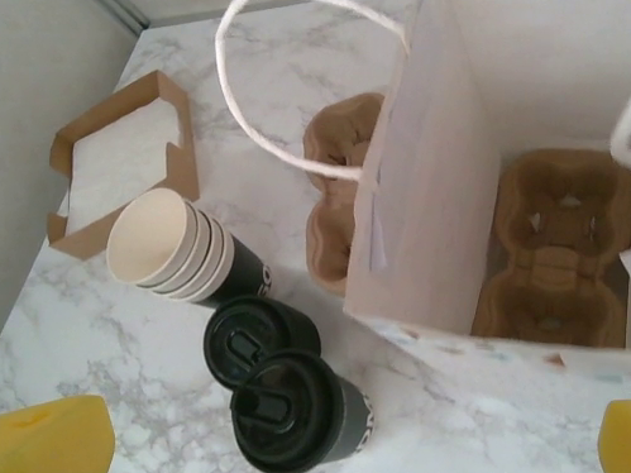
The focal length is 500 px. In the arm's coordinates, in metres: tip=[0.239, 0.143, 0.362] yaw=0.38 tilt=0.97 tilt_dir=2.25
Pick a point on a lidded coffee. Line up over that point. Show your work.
Lidded coffee: pixel (292, 414)
Spot straight below the gripper: (535, 470)
Error right in the image ~ -0.144 m
Error up in the image ~ 0.034 m
Image right, in the arm's axes = (cos(yaw), sin(yaw)) = (cos(0.38), sin(0.38)) = (0.929, 0.371)
Image up, in the arm's axes = (-sin(yaw), cos(yaw)) = (-0.371, 0.929)
Move = error right * image right + error up * image up = -0.144 * (0.929, 0.371) + 0.034 * (-0.371, 0.929) = (-0.146, -0.022) m
New position = tip + move = (0.239, 0.143) + (-0.146, -0.022) = (0.093, 0.121) m
Length of the move = sqrt((-0.146)**2 + (-0.022)**2) = 0.148 m
Lined up before the move (within 0.02 m)? 0.148 >= 0.02, so no
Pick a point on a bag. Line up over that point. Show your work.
Bag: pixel (454, 113)
Spot straight below the gripper: (535, 470)
Error right in the image ~ -0.001 m
Error up in the image ~ 0.202 m
Image right, in the arm's axes = (cos(yaw), sin(yaw)) = (cos(0.38), sin(0.38)) = (0.929, 0.371)
Image up, in the arm's axes = (-sin(yaw), cos(yaw)) = (-0.371, 0.929)
Move = error right * image right + error up * image up = -0.001 * (0.929, 0.371) + 0.202 * (-0.371, 0.929) = (-0.076, 0.187) m
New position = tip + move = (0.239, 0.143) + (-0.076, 0.187) = (0.163, 0.330) m
Length of the move = sqrt((-0.076)**2 + 0.187**2) = 0.202 m
Lined up before the move (within 0.02 m)? 0.202 >= 0.02, so no
